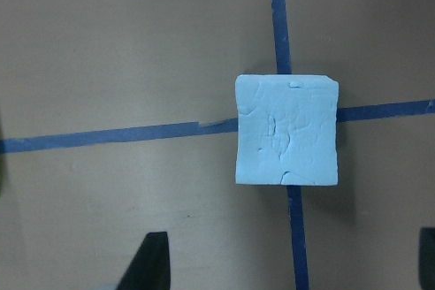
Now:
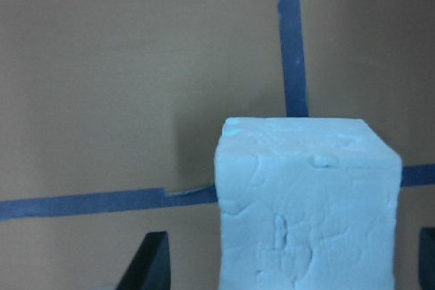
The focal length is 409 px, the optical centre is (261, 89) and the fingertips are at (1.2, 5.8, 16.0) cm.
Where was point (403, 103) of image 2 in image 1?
[352, 65]
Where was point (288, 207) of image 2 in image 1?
[276, 110]
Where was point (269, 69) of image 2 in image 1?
[265, 45]
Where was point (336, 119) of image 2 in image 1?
[308, 75]
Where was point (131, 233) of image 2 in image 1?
[175, 153]
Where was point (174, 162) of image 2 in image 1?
[205, 106]
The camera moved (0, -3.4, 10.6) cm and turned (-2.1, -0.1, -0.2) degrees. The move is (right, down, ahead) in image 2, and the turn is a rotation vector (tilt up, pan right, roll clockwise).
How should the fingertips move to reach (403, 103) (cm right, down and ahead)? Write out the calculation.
Same point in image 1: (352, 65)
Lens distortion: small
With the camera's turn undone = (352, 65) rotated by (2.1, 0.1, 0.2) degrees = (353, 50)
Disparity in y = 50 - 103 = -53 px
Pixels from centre = 50 - 89 = -39 px
Depth = (focal length × move down - pixels from centre × move ahead) / disparity = (409 × (-3.4) - (-39) × 10.6) / (-53) = (-1390.6 - (-413.4)) / (-53) = -977.2 / (-53) = 18.4 cm
Right of the camera = (x - centre x) × depth / focal length = (403 - 261) × 18.4 / 409 = 6.4 cm
Down from the camera = (y - centre y) × depth / focal length = (103 - 89) × 18.4 / 409 = 0.6 cm
Offset = (right, down, depth) - fingertips = (6.4, 0.6, 18.4) - (1.2, 5.8, 16.0) = (5.2, -5.2, 2.4) cm
If I closed now, would that point be between the fingertips? no
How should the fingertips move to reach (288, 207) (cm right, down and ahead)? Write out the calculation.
Same point in image 1: (276, 110)
Lens distortion: small
With the camera's turn undone = (276, 110) rotated by (2.1, 0.1, 0.2) degrees = (277, 95)
Disparity in y = 95 - 207 = -112 px
Pixels from centre = 95 - 89 = 6 px
Depth = (focal length × move down - pixels from centre × move ahead) / disparity = (409 × (-3.4) - 6 × 10.6) / (-112) = (-1390.6 - 63.6) / (-112) = -1454.2 / (-112) = 13.0 cm
Right of the camera = (x - centre x) × depth / focal length = (288 - 261) × 13.0 / 409 = 0.9 cm
Down from the camera = (y - centre y) × depth / focal length = (207 - 89) × 13.0 / 409 = 3.8 cm
Offset = (right, down, depth) - fingertips = (0.9, 3.8, 13.0) - (1.2, 5.8, 16.0) = (-0.3, -2.0, -3.0) cm
If I closed now, would that point be between the fingertips? no
